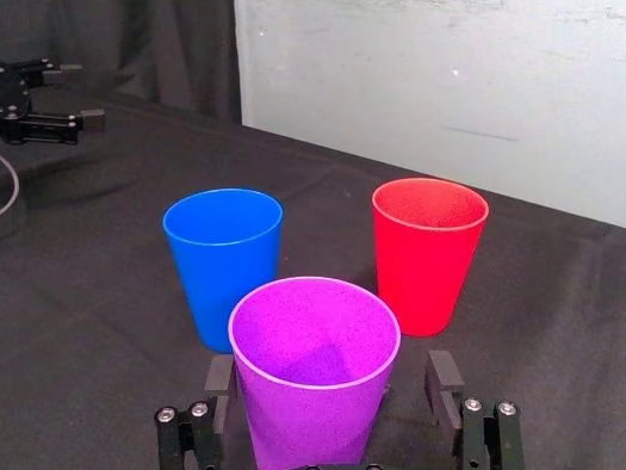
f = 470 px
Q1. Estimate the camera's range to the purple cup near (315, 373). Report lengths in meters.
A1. 0.212 m, roughly.

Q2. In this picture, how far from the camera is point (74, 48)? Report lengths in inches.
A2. I'd say 31.2 in.

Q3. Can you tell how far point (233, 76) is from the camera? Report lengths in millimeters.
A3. Roughly 939 mm from the viewpoint.

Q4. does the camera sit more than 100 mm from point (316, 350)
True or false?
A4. True

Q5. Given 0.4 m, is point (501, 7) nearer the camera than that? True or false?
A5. False

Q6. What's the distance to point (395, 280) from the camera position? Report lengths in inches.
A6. It's 10.7 in away.

